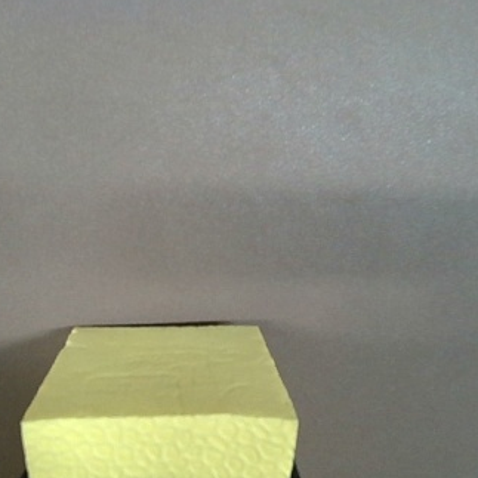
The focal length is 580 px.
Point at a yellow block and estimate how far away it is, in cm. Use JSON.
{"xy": [159, 429], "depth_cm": 12.1}
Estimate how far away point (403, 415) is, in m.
0.217
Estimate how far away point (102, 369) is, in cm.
14.7
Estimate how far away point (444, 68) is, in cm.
19.3
